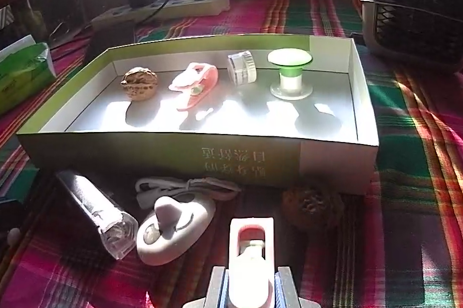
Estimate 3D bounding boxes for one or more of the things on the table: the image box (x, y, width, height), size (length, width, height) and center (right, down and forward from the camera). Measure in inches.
white plastic device: [137, 194, 79, 72], [1.6, 1.0, 1.0], [-1.0, 1.5, 5.4] in

